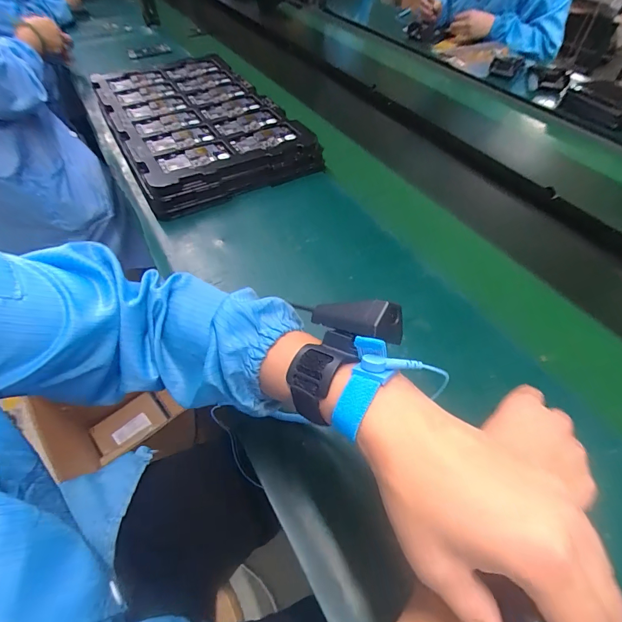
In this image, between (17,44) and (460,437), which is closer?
(460,437)

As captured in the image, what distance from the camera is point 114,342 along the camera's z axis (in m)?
0.30

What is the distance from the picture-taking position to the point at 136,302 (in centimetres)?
31.5

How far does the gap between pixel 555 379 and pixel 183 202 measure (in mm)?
623

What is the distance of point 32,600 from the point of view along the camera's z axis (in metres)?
0.23

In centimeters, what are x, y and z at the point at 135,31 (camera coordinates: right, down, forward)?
(-59.6, -95.0, 124.7)

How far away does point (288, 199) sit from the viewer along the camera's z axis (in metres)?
0.67

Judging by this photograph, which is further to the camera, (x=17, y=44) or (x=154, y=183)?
(x=17, y=44)

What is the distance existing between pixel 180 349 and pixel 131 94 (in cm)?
81.8

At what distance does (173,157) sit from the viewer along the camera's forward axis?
2.204 feet

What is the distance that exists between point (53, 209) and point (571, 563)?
4.147ft

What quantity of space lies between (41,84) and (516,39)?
57.47 inches

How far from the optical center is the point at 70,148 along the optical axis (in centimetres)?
103.4

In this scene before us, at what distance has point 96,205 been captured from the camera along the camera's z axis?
1082 millimetres

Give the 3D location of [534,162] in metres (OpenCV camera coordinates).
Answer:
(0.638, -0.423, 1.048)

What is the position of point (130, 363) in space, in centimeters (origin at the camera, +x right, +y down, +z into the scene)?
(-15.6, 4.5, 31.7)

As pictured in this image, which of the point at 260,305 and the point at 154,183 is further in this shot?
the point at 154,183

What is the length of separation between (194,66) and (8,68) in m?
0.40

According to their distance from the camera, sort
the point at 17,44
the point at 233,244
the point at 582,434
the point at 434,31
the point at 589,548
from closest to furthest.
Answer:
the point at 589,548, the point at 582,434, the point at 233,244, the point at 17,44, the point at 434,31

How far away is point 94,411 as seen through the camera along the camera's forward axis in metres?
1.00

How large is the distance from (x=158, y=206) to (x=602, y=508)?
2.480ft

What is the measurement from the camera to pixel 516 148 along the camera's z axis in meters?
1.05

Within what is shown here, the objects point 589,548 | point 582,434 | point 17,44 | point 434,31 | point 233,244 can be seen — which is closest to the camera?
point 589,548
